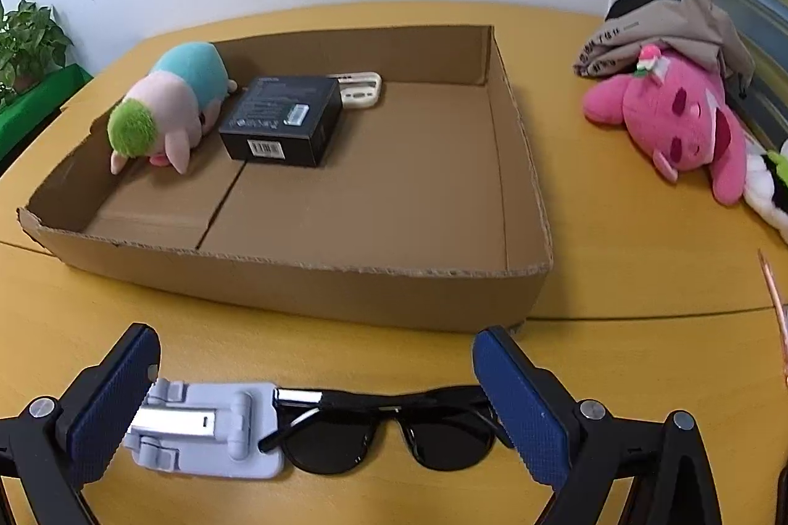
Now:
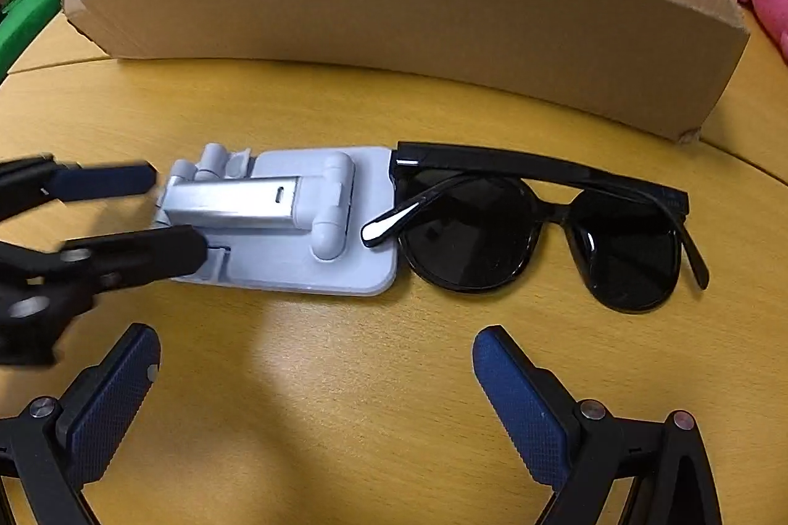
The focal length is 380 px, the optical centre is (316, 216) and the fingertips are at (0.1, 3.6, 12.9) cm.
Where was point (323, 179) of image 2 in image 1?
[231, 412]
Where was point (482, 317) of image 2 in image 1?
[342, 485]
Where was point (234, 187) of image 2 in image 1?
[176, 414]
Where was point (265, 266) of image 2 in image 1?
[202, 462]
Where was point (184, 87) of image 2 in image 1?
[125, 309]
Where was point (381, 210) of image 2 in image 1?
[269, 430]
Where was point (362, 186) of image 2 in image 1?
[256, 413]
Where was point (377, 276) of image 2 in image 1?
[271, 468]
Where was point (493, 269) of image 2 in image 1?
[345, 459]
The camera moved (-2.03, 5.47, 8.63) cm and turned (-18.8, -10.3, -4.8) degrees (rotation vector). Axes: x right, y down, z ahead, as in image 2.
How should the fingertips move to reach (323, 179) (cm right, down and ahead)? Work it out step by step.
Match in image 1: (231, 412)
Lens distortion: too large to triangulate
Depth: about 14.2 cm
Right of the camera = (x - centre x) * depth / focal length = (323 - 316) * 14.2 / 380 = 0.3 cm
Down from the camera = (y - centre y) * depth / focal length = (179 - 216) * 14.2 / 380 = -1.4 cm
Offset = (right, down, depth) - fingertips = (0.3, -1.4, 14.2) - (0.1, 3.6, 12.9) = (0.2, -5.0, 1.3) cm
Between the fingers? no
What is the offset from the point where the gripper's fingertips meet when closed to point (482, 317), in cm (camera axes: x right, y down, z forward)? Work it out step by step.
Match in image 1: (342, 485)
Lens distortion: too large to triangulate
Depth: about 12.4 cm
Right of the camera: about 6.0 cm
Down from the camera: about 3.6 cm
Offset = (right, down, depth) - fingertips = (6.0, 3.6, 12.4) - (0.1, 3.6, 12.9) = (5.9, 0.0, -0.5) cm
Between the fingers? no
